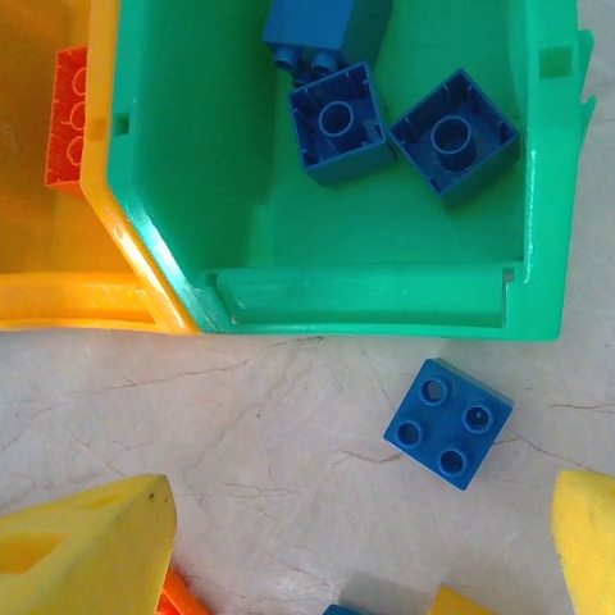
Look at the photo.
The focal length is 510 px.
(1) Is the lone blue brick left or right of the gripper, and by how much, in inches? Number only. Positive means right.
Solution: +1.2
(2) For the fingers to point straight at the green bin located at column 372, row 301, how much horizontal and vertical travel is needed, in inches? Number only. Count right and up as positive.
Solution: (+0.2, +0.3)
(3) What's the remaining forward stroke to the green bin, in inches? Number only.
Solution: 2.8
